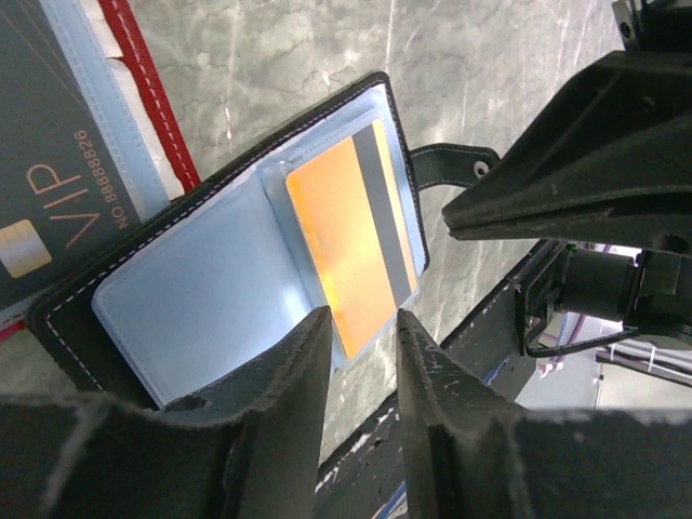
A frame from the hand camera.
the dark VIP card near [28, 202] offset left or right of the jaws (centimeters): 7.0 to the left
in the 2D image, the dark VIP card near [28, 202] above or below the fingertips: above
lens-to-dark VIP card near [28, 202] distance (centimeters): 10.0
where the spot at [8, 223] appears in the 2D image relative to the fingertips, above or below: above
